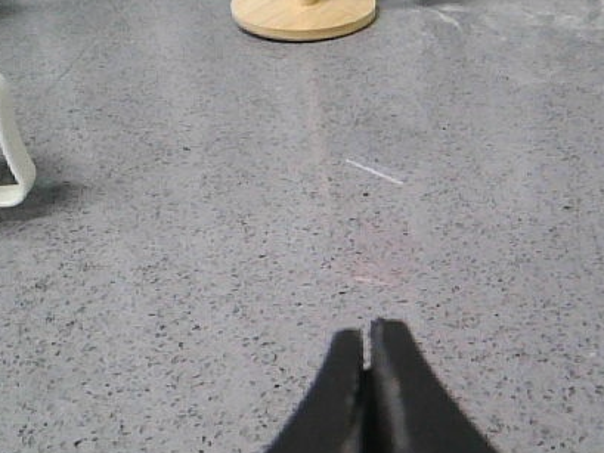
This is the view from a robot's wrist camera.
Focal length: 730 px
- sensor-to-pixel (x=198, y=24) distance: 25.1 in
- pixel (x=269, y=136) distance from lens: 18.2 in
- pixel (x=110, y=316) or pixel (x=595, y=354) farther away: pixel (x=110, y=316)
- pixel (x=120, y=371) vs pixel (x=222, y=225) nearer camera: pixel (x=120, y=371)
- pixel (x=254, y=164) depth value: 17.1 in
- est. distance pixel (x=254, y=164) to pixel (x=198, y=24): 10.0 in
